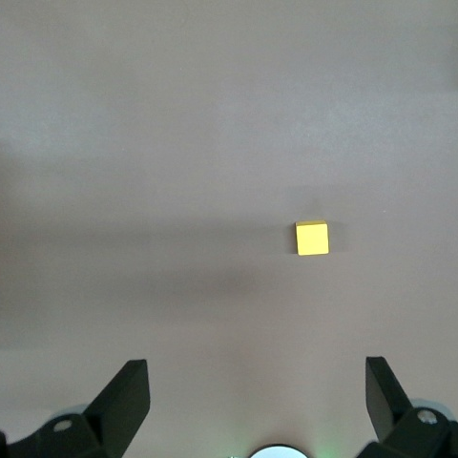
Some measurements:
Q: Is the fingertip distance to the block @ (310, 239) shorter than 0.9 metres? Write 1 for yes and 0 for no.
A: 1
